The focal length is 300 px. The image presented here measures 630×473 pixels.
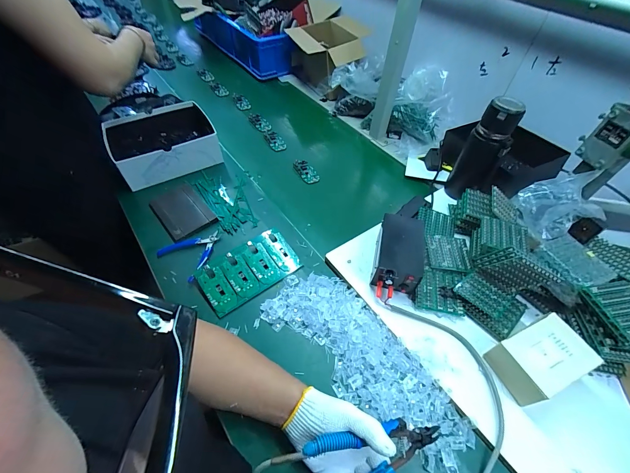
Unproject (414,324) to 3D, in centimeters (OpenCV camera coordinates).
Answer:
(17.6, 15.6, 52.5)

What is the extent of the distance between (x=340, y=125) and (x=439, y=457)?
2.806 ft

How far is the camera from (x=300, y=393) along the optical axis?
401 millimetres

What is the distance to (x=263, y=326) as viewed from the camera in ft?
1.707

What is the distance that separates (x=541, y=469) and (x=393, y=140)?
796 millimetres

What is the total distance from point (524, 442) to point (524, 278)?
0.249 metres

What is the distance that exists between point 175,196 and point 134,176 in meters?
0.119

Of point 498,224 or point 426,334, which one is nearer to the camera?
point 426,334

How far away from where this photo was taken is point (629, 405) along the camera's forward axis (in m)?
0.462

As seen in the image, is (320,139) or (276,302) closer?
(276,302)

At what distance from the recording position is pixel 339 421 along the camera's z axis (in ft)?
1.188

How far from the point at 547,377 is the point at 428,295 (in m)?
0.198

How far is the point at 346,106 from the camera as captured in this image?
932 mm

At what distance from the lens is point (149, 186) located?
702mm

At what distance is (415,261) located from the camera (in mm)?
520

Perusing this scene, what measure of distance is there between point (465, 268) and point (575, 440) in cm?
29.1

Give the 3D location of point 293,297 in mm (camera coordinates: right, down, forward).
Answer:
(-40, 113, 545)

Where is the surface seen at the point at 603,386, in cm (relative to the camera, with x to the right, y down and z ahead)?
(46.5, 24.1, 47.7)

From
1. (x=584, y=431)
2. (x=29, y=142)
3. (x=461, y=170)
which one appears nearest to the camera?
(x=584, y=431)

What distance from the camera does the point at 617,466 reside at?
409 mm

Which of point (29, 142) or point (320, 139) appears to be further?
point (320, 139)

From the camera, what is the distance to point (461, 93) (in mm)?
924

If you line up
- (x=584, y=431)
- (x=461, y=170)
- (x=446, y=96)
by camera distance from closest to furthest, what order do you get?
(x=584, y=431), (x=461, y=170), (x=446, y=96)
